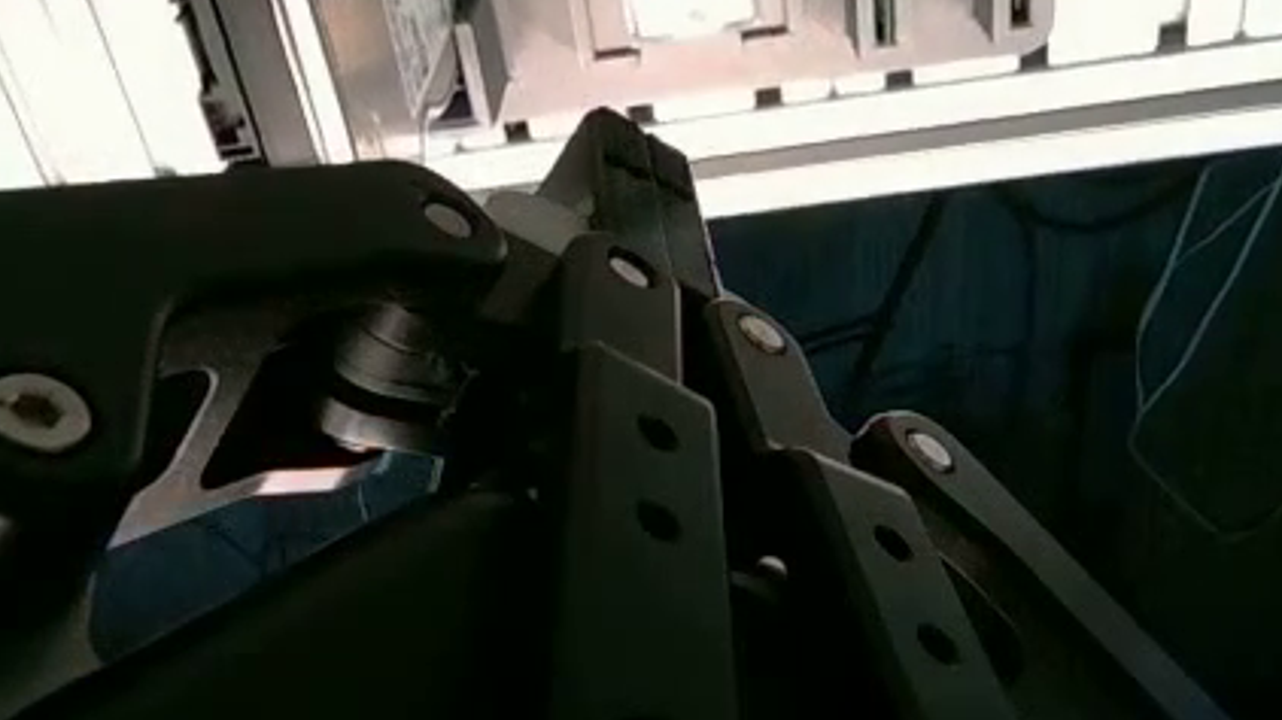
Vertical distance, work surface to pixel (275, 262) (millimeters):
268
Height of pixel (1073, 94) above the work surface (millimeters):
0
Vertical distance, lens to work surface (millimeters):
348
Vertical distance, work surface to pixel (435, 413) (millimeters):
260
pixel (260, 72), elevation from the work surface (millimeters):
154
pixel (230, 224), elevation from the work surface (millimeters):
265
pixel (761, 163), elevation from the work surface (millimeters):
0
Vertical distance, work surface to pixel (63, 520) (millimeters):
299
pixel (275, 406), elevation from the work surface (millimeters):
264
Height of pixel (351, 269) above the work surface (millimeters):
263
